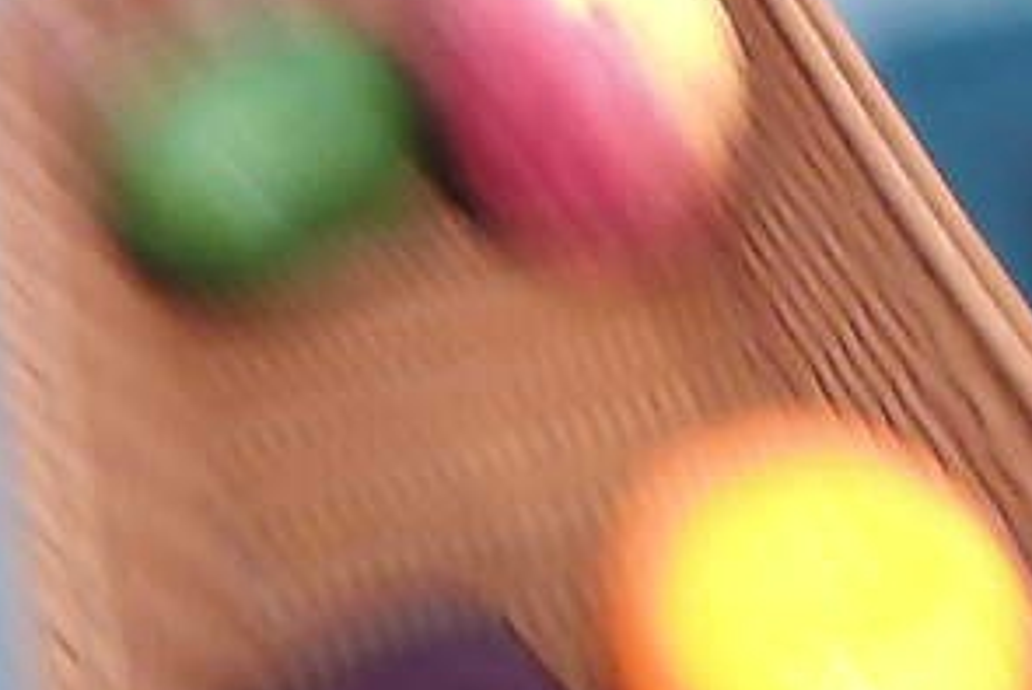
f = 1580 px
**Does the green lime-like fruit near x=267, y=141 stretch wider than 3 centimeters?
[1] Yes
[2] No**
[1] Yes

**In terms of depth, which comes first from the camera: the green lime-like fruit near x=267, y=141 or the orange near x=834, y=660?
[1] the green lime-like fruit
[2] the orange**
[2] the orange

**Measure the straight-line distance from the orange near x=834, y=660 to the green lime-like fruit near x=267, y=141.
[1] 12 centimeters
[2] 8 centimeters
[3] 27 centimeters
[4] 18 centimeters**
[4] 18 centimeters

